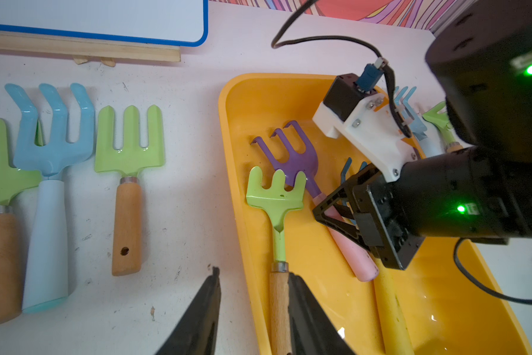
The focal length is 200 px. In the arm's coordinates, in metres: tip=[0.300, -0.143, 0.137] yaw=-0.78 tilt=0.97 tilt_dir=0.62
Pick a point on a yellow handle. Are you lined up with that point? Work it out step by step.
Yellow handle: at (392, 321)
Going straight down, the gripper lands at: (223, 285)
Offset right in the image ≈ 0.179 m
Offset up in the image ≈ -0.033 m
Image right, in the arm's axes = (cos(yaw), sin(yaw)) = (cos(-0.78), sin(-0.78)) = (0.711, -0.703)
Image up, in the arm's axes = (-sin(yaw), cos(yaw)) = (0.703, 0.711)
Move = offset right × image right + offset up × image up = 0.179 × (0.711, -0.703) + (-0.033) × (0.703, 0.711) = (0.104, -0.149) m
New position = tip + move = (0.300, -0.143) + (0.104, -0.149) = (0.404, -0.292) m
Distance to move = √(0.104² + (-0.149)²) = 0.182 m
Lined up (within 0.02 m)? 0.182 ≥ 0.02, so no
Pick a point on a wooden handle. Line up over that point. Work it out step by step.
Wooden handle: at (126, 250)
Going straight down, the gripper lands at: (223, 285)
Offset right in the image ≈ -0.091 m
Offset up in the image ≈ 0.027 m
Image right, in the arm's axes = (cos(yaw), sin(yaw)) = (cos(-0.78), sin(-0.78)) = (0.711, -0.703)
Image up, in the arm's axes = (-sin(yaw), cos(yaw)) = (0.703, 0.711)
Move = offset right × image right + offset up × image up = -0.091 × (0.711, -0.703) + 0.027 × (0.703, 0.711) = (-0.046, 0.083) m
New position = tip + move = (0.300, -0.143) + (-0.046, 0.083) = (0.254, -0.060) m
Distance to move = √((-0.046)² + 0.083²) = 0.095 m
Lined up already (within 0.02 m)? 0.095 ≥ 0.02, so no
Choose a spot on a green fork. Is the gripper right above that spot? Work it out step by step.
Green fork: at (126, 160)
Going straight down, the gripper lands at: (223, 285)
Offset right in the image ≈ -0.118 m
Offset up in the image ≈ 0.118 m
Image right, in the arm's axes = (cos(yaw), sin(yaw)) = (cos(-0.78), sin(-0.78)) = (0.711, -0.703)
Image up, in the arm's axes = (-sin(yaw), cos(yaw)) = (0.703, 0.711)
Move = offset right × image right + offset up × image up = -0.118 × (0.711, -0.703) + 0.118 × (0.703, 0.711) = (-0.001, 0.167) m
New position = tip + move = (0.300, -0.143) + (-0.001, 0.167) = (0.299, 0.024) m
Distance to move = √((-0.001)² + 0.167²) = 0.167 m
Lined up (within 0.02 m)? 0.167 ≥ 0.02, so no
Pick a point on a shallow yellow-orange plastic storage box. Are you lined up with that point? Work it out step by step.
Shallow yellow-orange plastic storage box: at (457, 319)
Going straight down, the gripper lands at: (223, 285)
Offset right in the image ≈ 0.262 m
Offset up in the image ≈ -0.035 m
Image right, in the arm's axes = (cos(yaw), sin(yaw)) = (cos(-0.78), sin(-0.78)) = (0.711, -0.703)
Image up, in the arm's axes = (-sin(yaw), cos(yaw)) = (0.703, 0.711)
Move = offset right × image right + offset up × image up = 0.262 × (0.711, -0.703) + (-0.035) × (0.703, 0.711) = (0.162, -0.209) m
New position = tip + move = (0.300, -0.143) + (0.162, -0.209) = (0.462, -0.352) m
Distance to move = √(0.162² + (-0.209)²) = 0.264 m
Lined up (within 0.02 m)? 0.264 ≥ 0.02, so no
